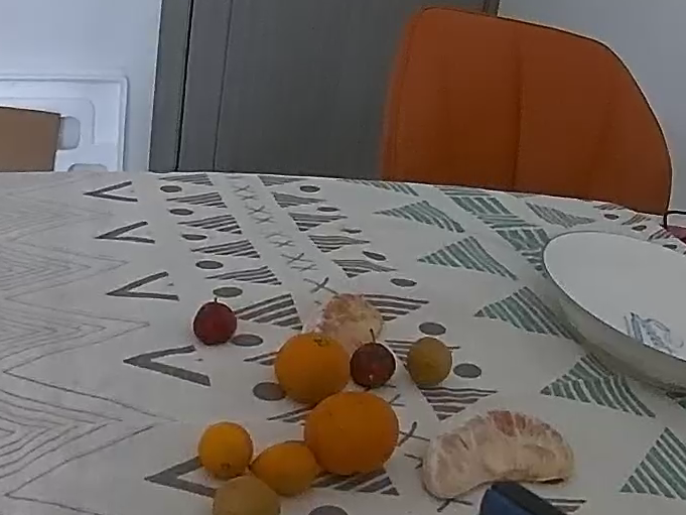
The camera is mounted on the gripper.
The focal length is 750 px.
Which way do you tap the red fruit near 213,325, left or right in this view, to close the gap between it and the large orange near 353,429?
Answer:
right
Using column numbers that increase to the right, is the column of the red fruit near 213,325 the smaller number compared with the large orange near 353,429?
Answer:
yes
